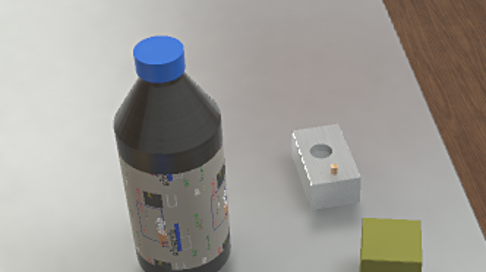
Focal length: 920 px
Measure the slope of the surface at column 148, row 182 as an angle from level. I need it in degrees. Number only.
90
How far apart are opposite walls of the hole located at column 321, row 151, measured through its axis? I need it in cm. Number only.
1.7
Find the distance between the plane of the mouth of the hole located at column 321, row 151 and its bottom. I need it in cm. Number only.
0.6
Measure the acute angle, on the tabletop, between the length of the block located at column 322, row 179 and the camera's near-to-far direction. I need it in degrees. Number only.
9
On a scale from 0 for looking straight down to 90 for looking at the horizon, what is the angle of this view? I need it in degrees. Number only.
51
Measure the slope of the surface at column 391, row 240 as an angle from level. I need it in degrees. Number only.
0
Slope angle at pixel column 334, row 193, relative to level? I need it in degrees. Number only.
90
